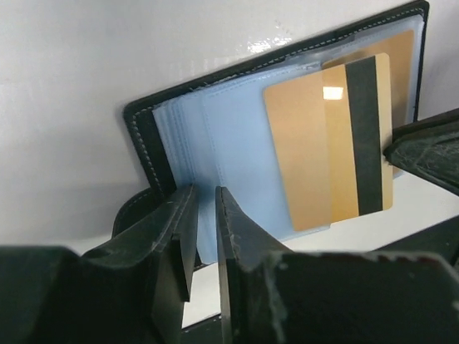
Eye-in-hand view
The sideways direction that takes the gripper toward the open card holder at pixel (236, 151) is right.
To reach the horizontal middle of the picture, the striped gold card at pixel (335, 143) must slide left.
